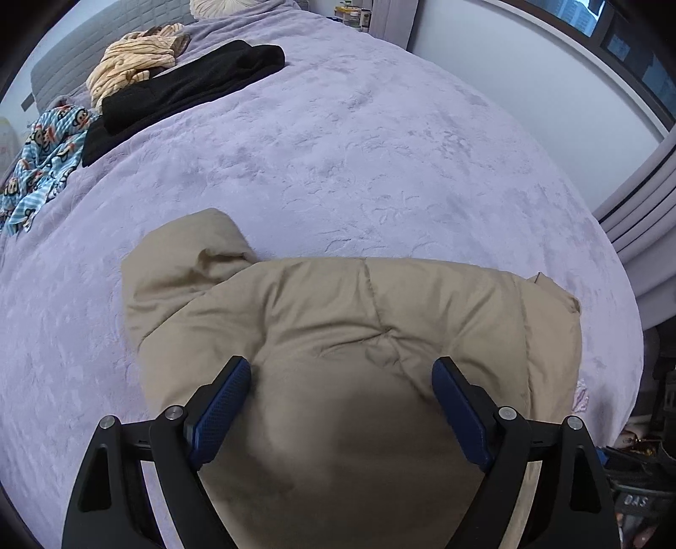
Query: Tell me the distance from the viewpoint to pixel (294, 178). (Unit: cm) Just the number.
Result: 29.4
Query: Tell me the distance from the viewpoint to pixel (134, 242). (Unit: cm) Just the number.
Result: 26.2
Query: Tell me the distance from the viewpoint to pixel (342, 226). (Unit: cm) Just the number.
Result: 27.2
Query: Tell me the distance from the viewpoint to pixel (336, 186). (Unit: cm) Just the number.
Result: 29.3
